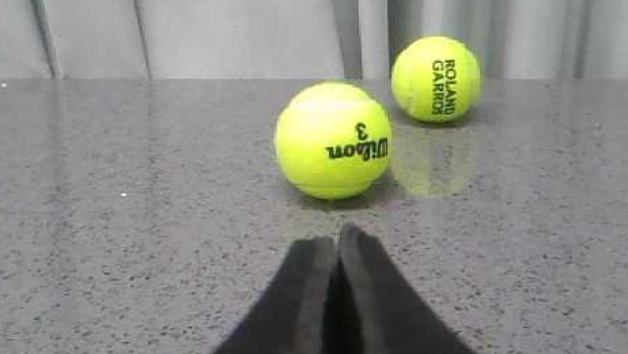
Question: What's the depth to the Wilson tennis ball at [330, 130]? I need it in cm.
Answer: 36.2

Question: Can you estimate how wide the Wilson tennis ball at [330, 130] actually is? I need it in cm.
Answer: 6.6

